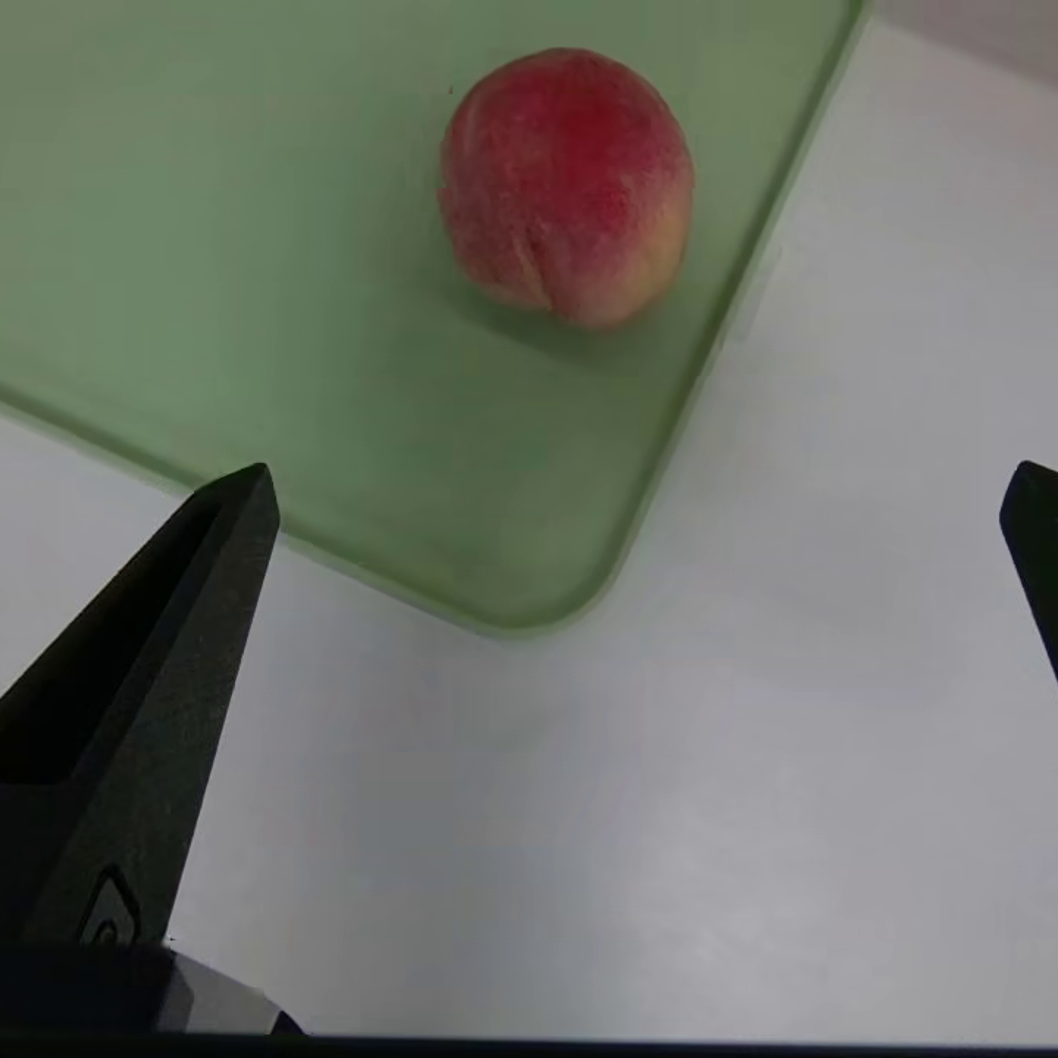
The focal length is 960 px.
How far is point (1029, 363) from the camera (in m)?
0.303
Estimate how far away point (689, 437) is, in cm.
30.6
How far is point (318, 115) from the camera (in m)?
0.314
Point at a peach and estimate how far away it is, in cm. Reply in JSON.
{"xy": [563, 196], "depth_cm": 23.9}
